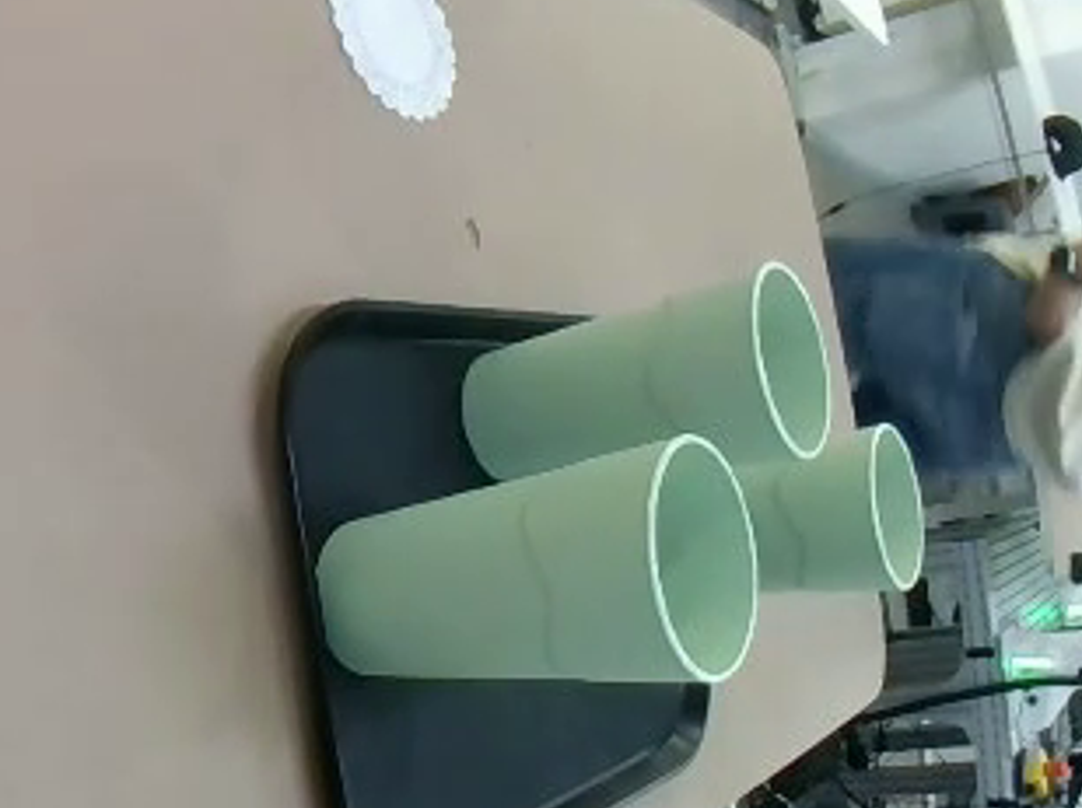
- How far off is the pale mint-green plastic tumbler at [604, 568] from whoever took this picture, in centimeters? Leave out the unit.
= 41
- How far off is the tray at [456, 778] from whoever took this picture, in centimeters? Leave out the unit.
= 57
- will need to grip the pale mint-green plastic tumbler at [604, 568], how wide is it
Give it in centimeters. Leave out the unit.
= 7
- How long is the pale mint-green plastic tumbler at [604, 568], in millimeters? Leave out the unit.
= 169
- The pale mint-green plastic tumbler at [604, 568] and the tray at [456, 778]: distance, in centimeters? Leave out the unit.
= 19
